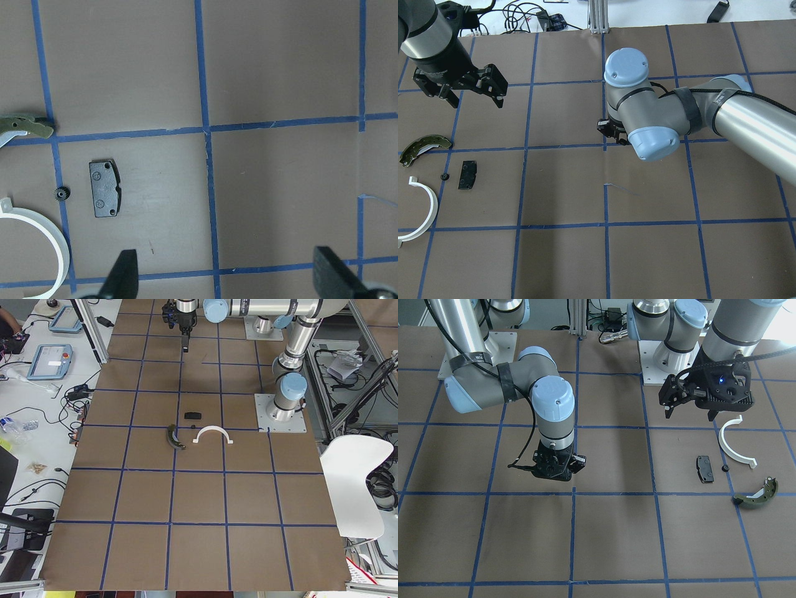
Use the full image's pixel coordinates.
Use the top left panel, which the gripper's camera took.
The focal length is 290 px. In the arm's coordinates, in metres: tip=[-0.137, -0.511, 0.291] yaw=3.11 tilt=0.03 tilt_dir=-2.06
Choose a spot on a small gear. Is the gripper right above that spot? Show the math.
Small gear: at (60, 194)
Going straight down, the gripper lands at: (207, 169)
Offset right in the picture ≈ -0.234 m
Offset up in the picture ≈ -0.032 m
Picture right, in the arm's axes = (cos(yaw), sin(yaw)) = (cos(3.11), sin(3.11)) = (-1.000, 0.032)
Picture up, in the arm's axes = (-sin(yaw), cos(yaw)) = (-0.032, -1.000)
Move = offset right × picture right + offset up × picture up = -0.234 × (-1.000, 0.032) + (-0.032) × (-0.032, -1.000) = (0.235, 0.025) m
Goal = tip + move = (-0.137, -0.511) + (0.235, 0.025) = (0.098, -0.486) m
Length of the move = √(0.235² + 0.025²) = 0.236 m
Lined up (within 0.02 m)? 0.236 ≥ 0.02, so no
